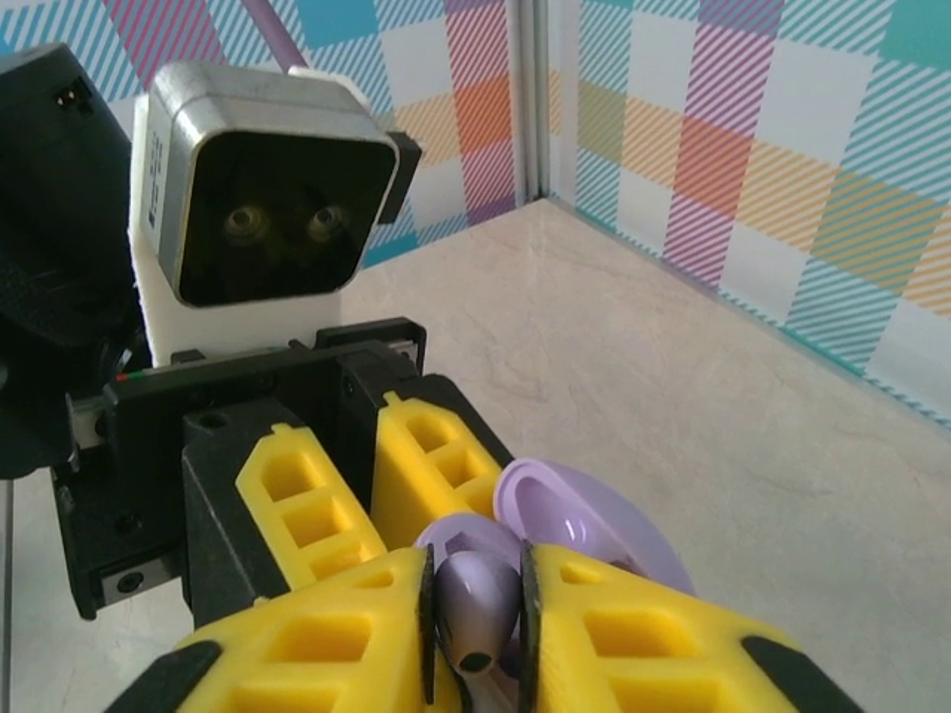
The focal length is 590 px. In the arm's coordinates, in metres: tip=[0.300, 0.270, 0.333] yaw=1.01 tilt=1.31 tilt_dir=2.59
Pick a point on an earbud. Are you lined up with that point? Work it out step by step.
Earbud: pixel (479, 609)
Where the gripper would land if lowered straight down: (477, 578)
Error right in the picture ≈ -0.001 m
Error up in the picture ≈ -0.009 m
Picture right, in the arm's axes = (cos(yaw), sin(yaw)) = (cos(1.01), sin(1.01)) = (0.532, 0.847)
Picture up, in the arm's axes = (-sin(yaw), cos(yaw)) = (-0.847, 0.532)
Move = error right * picture right + error up * picture up = -0.001 * (0.532, 0.847) + (-0.009) * (-0.847, 0.532) = (0.007, -0.006) m
New position = tip + move = (0.300, 0.270) + (0.007, -0.006) = (0.307, 0.264) m
Length of the move = sqrt(0.007^2 + (-0.006)^2) = 0.009 m
Lined up (within 0.02 m)? 0.009 < 0.02, so yes
